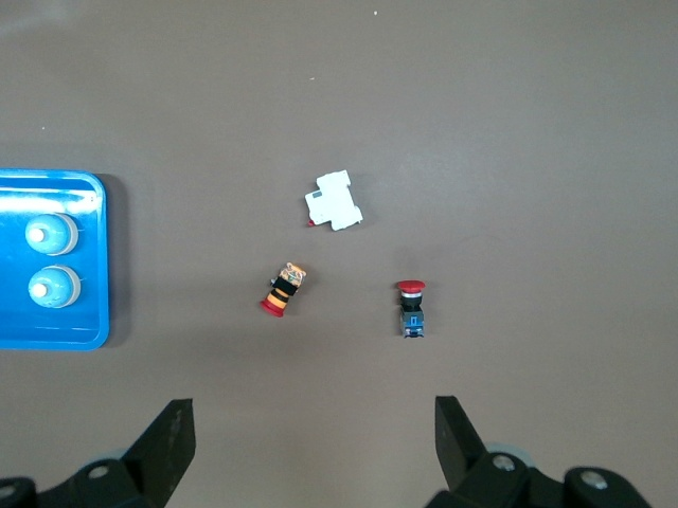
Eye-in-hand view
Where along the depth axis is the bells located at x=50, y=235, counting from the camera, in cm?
Around 57.8 centimeters
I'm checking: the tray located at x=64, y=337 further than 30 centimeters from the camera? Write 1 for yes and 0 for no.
1
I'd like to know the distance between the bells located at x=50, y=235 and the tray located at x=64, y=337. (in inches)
Around 6.2 inches
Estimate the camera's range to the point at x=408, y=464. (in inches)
Around 25.2 inches
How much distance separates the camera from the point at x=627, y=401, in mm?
Around 622 millimeters
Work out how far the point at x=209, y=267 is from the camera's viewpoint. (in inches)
Around 24.2 inches
